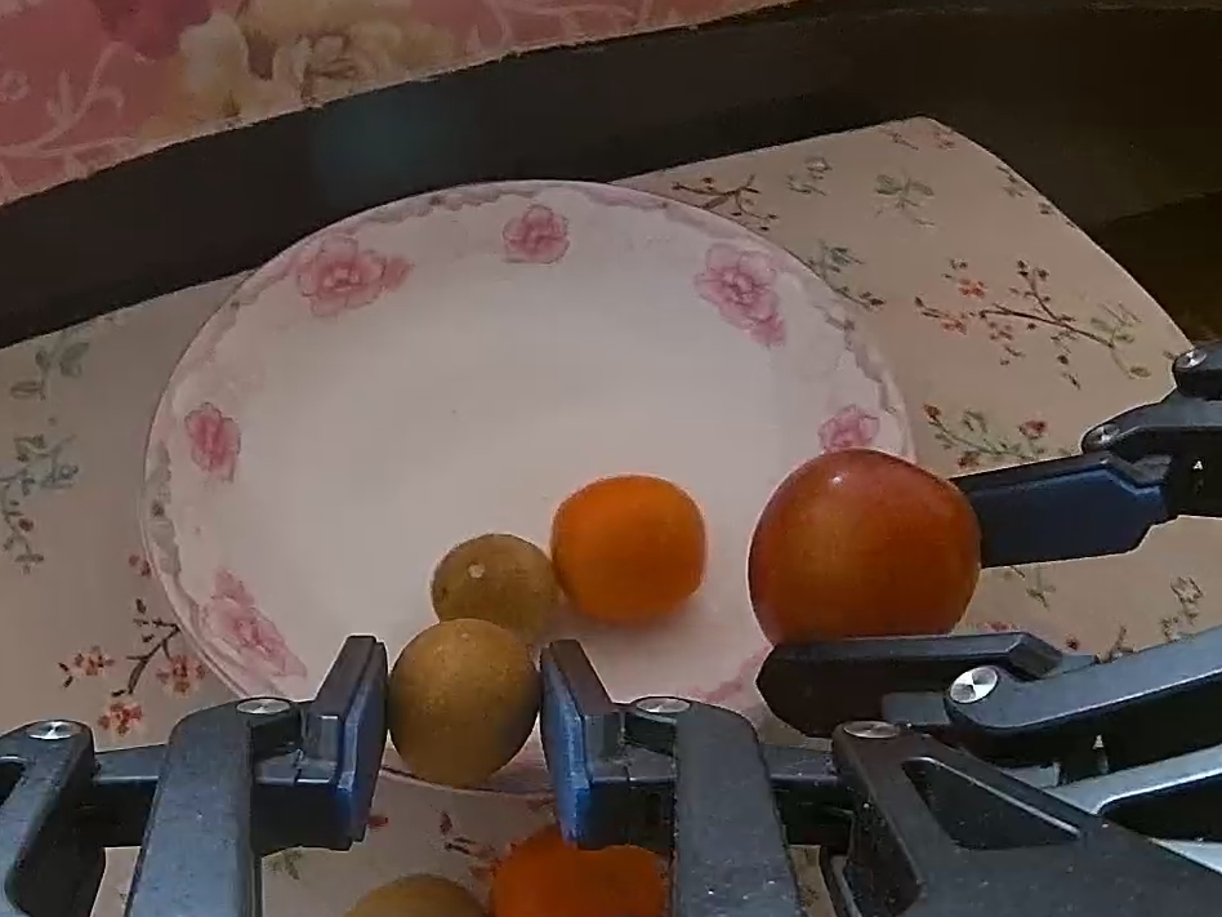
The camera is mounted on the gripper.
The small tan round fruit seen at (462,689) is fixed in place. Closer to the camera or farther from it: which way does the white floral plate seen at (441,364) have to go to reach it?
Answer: Closer
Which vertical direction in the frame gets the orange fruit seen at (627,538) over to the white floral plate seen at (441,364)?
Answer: Up
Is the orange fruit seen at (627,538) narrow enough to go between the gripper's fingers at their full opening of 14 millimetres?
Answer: No
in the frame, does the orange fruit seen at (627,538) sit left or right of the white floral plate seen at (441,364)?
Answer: Right
